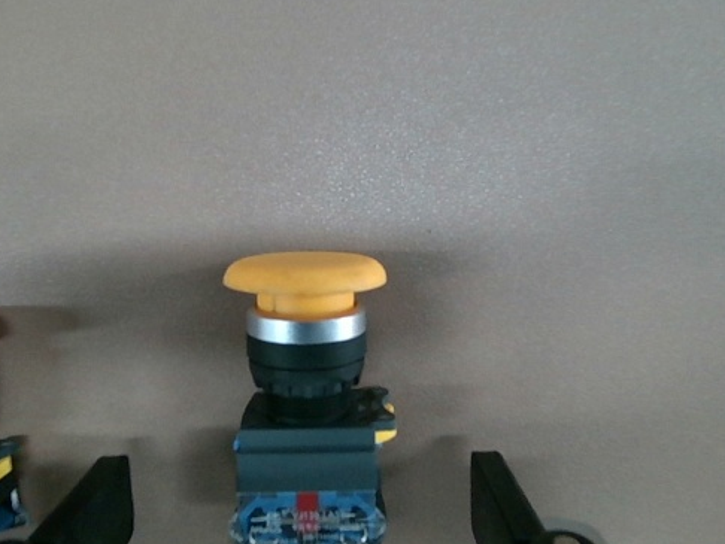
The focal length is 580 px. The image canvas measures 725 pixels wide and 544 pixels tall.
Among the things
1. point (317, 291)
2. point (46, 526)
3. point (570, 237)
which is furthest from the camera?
point (570, 237)

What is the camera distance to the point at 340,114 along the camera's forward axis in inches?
6.22

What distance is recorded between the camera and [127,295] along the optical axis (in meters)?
0.160

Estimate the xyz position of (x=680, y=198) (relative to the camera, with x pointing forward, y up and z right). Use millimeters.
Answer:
(165, 21, 90)

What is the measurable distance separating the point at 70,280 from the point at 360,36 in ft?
0.346

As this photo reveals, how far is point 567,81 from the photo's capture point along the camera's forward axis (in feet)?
0.526

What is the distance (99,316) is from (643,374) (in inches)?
6.13

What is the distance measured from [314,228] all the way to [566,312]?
7.5 cm

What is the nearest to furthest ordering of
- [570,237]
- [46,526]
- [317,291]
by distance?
[46,526]
[317,291]
[570,237]

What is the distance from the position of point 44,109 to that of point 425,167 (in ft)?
0.350

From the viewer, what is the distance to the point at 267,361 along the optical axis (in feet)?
0.470

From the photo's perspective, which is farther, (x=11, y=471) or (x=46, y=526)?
(x=11, y=471)

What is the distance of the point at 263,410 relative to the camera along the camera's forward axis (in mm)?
151

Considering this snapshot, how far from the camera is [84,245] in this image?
157 millimetres

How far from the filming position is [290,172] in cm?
15.9

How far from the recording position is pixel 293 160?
0.159m

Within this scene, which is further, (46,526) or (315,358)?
(315,358)

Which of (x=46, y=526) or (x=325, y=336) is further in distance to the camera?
(x=325, y=336)

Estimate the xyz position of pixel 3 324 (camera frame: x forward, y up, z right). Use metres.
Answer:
(0.158, -0.015, -0.101)

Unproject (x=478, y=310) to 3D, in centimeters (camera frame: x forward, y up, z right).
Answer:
(16.5, -1.1, 3.3)

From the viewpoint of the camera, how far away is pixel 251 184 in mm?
159

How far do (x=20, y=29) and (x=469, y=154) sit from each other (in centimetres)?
12.8

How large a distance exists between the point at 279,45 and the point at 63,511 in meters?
0.125
